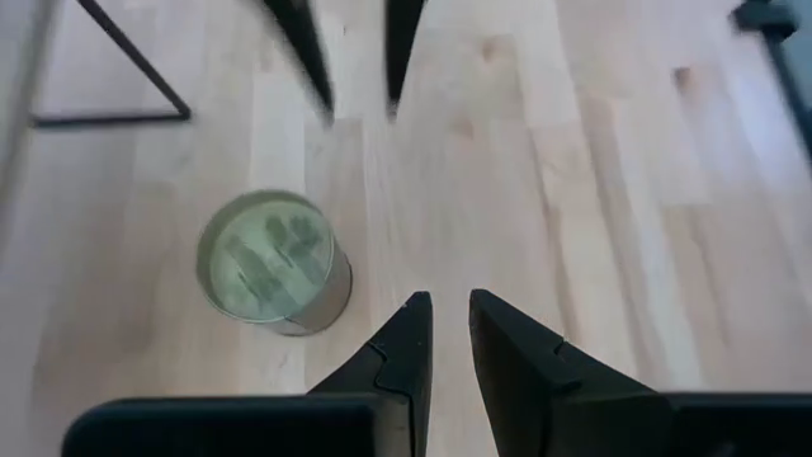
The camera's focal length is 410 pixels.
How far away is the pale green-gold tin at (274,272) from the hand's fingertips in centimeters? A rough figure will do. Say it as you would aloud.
Fifteen centimetres.
